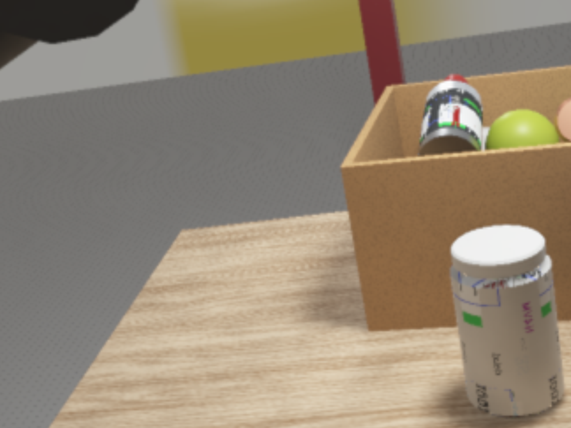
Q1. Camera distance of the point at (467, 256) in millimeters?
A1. approx. 757 mm

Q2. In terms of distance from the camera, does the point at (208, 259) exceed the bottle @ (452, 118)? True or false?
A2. true

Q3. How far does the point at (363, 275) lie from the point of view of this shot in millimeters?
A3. approx. 947 mm

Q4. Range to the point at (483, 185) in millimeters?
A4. approx. 884 mm

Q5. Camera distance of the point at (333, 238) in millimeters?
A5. approx. 1212 mm

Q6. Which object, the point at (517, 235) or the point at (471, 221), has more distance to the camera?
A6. the point at (471, 221)

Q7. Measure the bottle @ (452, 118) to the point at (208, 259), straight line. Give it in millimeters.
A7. approx. 386 mm

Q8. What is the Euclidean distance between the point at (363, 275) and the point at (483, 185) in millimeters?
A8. approx. 147 mm

